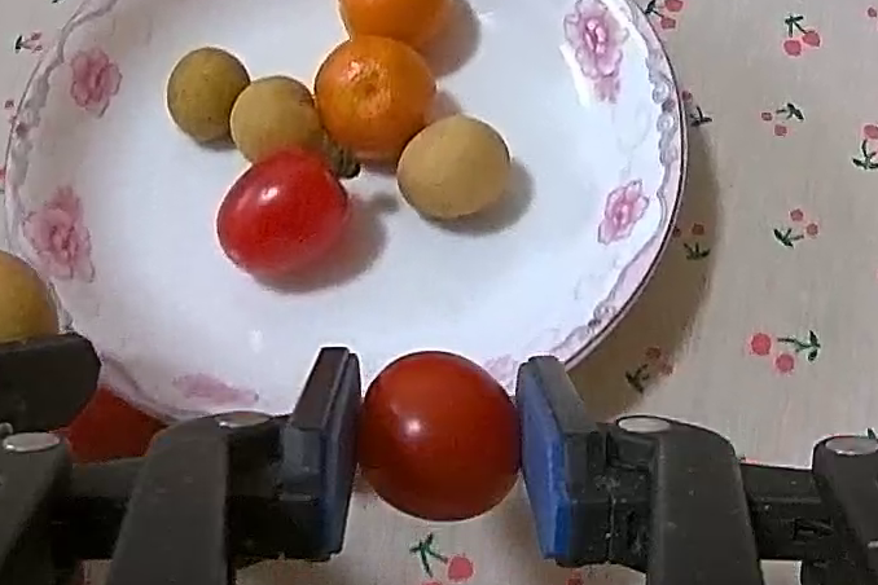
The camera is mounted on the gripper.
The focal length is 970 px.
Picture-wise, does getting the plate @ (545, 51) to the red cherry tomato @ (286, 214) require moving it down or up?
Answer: down
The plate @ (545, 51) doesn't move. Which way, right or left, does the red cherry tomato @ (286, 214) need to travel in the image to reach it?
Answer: right
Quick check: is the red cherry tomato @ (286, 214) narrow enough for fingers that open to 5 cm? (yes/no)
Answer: yes
